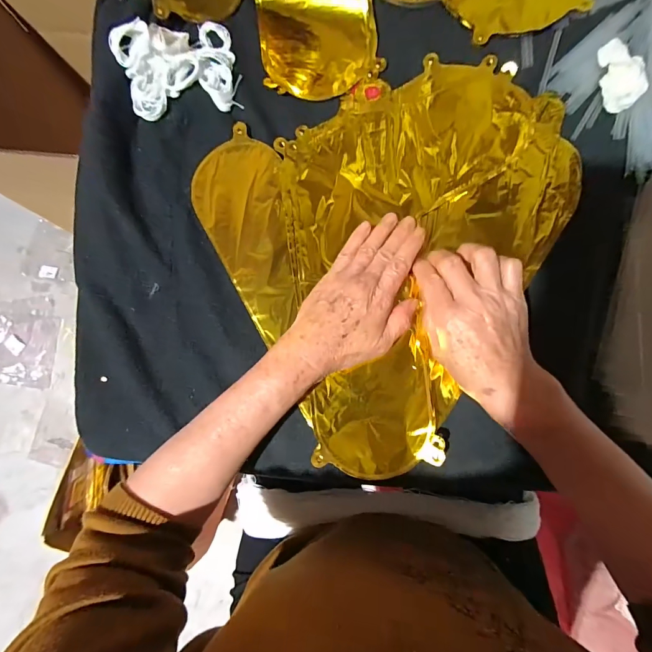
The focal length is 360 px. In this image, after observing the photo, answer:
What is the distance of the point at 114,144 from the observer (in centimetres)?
40.4

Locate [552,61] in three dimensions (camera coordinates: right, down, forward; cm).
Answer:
(23.1, -26.9, 39.8)

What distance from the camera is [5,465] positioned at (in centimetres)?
106.3

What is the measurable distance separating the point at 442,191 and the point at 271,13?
28.8cm

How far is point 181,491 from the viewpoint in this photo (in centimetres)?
29.3

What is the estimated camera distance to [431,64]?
40.5 cm

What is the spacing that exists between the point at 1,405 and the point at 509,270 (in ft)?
4.832

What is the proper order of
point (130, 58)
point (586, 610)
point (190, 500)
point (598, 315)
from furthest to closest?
point (586, 610) > point (130, 58) > point (598, 315) > point (190, 500)

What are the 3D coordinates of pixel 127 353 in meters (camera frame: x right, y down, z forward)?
(-0.219, 0.031, 0.385)

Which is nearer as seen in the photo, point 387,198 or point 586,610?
point 387,198

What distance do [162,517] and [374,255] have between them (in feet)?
1.006

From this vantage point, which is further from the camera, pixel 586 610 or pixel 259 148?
pixel 586 610

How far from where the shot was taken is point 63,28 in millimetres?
897

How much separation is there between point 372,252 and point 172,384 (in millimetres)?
254

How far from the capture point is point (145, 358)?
15.18 inches

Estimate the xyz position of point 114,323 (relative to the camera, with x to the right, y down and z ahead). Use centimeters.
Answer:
(-23.3, -0.2, 38.9)

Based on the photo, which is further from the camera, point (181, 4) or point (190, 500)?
point (181, 4)

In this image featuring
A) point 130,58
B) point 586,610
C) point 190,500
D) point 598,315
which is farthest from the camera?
point 586,610

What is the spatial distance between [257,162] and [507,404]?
0.344 m

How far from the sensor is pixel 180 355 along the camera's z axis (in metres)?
0.383

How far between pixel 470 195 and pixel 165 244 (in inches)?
12.89

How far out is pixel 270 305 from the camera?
0.382 m

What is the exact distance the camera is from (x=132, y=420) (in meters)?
0.374
